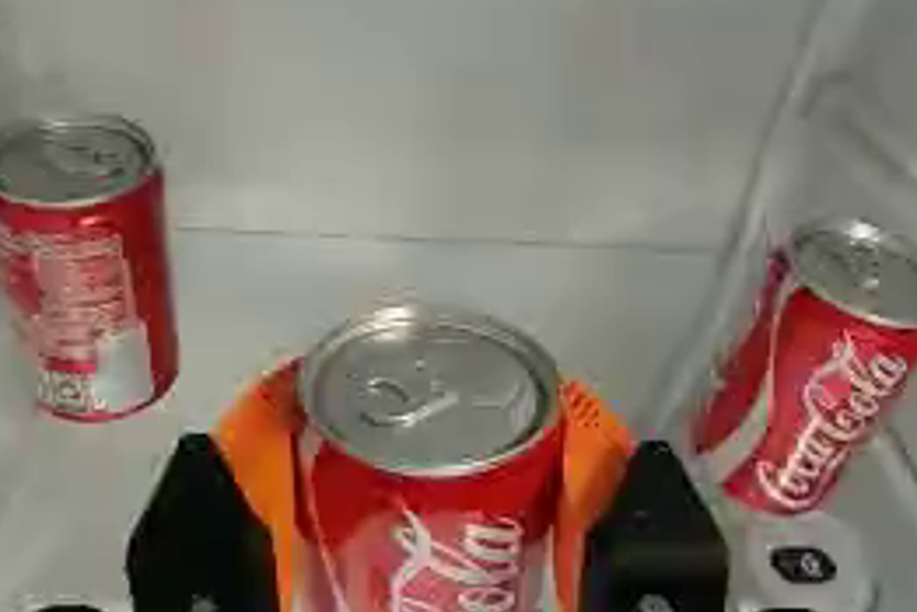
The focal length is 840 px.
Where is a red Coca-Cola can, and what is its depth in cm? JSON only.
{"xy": [848, 309], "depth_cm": 26.0}
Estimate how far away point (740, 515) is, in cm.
32.5
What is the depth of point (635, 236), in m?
0.457
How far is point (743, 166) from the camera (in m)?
0.434
